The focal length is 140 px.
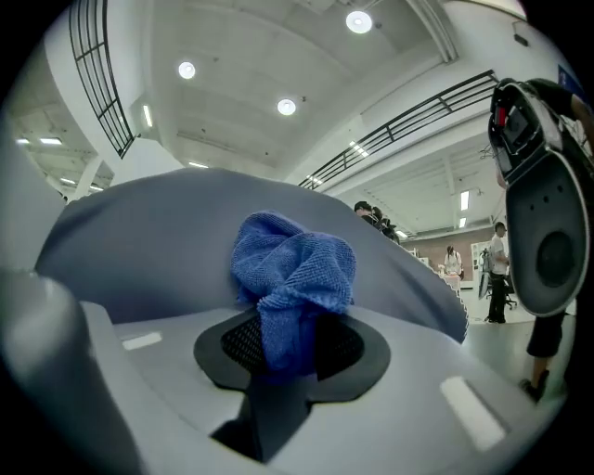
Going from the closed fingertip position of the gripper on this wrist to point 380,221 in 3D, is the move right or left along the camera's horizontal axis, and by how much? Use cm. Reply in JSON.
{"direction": "right", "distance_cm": 80.1}

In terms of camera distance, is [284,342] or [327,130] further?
[327,130]

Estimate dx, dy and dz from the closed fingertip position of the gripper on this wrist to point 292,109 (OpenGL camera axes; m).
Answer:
(-0.119, 3.519, -3.014)

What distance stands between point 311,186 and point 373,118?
271.3cm

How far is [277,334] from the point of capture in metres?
0.07

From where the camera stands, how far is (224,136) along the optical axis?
16.608ft

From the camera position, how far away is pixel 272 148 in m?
5.74

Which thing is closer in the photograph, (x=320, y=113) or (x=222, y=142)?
(x=320, y=113)

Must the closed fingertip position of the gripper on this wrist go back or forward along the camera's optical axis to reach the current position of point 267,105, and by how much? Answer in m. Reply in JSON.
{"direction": "forward", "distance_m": 3.635}

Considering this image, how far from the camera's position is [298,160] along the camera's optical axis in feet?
17.55

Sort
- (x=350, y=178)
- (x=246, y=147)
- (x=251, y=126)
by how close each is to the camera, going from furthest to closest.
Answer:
(x=246, y=147)
(x=251, y=126)
(x=350, y=178)

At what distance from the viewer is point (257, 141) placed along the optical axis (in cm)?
534.6

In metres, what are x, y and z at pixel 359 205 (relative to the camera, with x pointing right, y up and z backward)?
(0.696, 0.313, -1.469)

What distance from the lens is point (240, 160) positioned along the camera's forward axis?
6511 millimetres

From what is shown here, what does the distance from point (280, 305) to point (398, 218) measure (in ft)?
17.90

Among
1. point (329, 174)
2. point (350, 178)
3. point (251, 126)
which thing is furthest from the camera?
point (251, 126)

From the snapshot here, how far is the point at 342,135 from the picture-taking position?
3852 mm

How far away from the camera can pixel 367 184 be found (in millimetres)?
2475

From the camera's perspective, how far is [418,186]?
8.208 feet

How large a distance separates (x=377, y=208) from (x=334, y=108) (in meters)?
4.06

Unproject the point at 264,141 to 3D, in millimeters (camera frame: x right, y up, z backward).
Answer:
(-1448, 4004, -5348)

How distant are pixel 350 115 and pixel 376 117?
29.61 inches

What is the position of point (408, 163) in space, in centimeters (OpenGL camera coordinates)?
(176.7, 110.6, -172.7)

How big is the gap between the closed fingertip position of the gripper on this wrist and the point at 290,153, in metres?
6.55

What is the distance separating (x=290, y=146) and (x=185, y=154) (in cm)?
579.8

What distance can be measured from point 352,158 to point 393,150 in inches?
50.66

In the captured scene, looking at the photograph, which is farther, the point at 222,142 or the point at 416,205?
the point at 222,142
